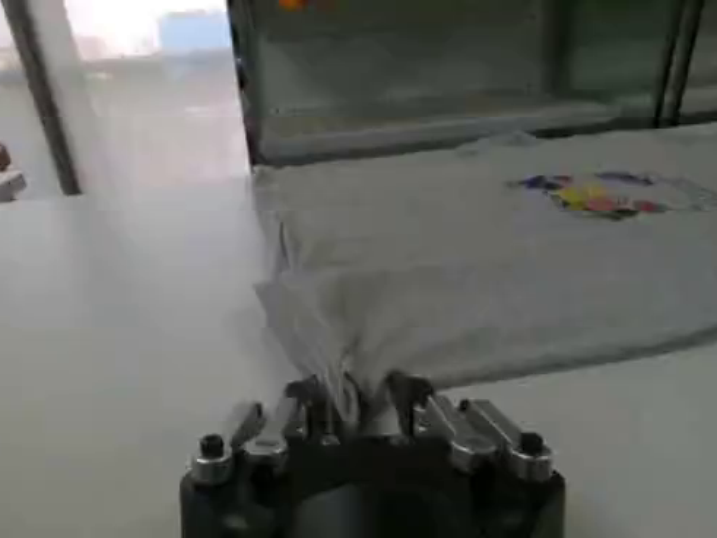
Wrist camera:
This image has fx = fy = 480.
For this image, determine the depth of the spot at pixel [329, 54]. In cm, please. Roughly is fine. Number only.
141
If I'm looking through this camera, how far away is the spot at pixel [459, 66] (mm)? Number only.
1493
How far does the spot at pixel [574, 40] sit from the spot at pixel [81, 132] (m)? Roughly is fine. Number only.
1.60
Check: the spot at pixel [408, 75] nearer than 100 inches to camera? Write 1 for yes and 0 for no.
1
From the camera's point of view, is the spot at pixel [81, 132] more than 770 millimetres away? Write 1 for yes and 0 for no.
1
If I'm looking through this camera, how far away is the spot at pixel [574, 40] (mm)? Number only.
1433
